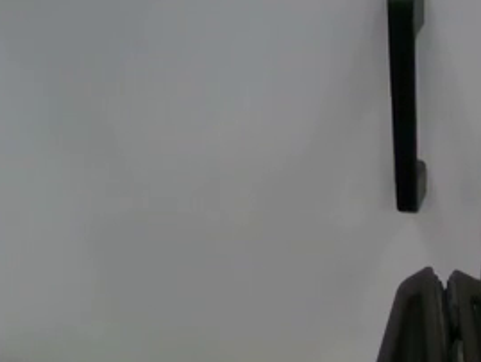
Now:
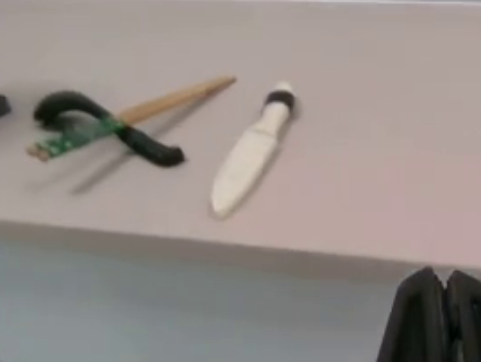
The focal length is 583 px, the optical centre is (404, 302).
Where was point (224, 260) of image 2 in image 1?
out of view
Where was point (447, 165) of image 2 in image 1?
out of view
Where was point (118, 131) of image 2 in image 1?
out of view
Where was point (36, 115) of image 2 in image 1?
out of view
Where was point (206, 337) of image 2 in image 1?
out of view
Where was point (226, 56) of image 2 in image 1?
out of view
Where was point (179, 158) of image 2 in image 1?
out of view
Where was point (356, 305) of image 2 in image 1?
out of view
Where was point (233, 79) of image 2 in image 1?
out of view
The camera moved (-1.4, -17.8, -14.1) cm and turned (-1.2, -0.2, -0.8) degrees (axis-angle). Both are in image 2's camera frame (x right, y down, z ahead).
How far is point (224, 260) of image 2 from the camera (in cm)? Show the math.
Same point in image 1: out of view, so can't triangulate
Estimated depth ~ 32.0 cm
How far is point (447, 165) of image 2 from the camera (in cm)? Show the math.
Same point in image 1: out of view, so can't triangulate
Estimated depth ~ 38.8 cm
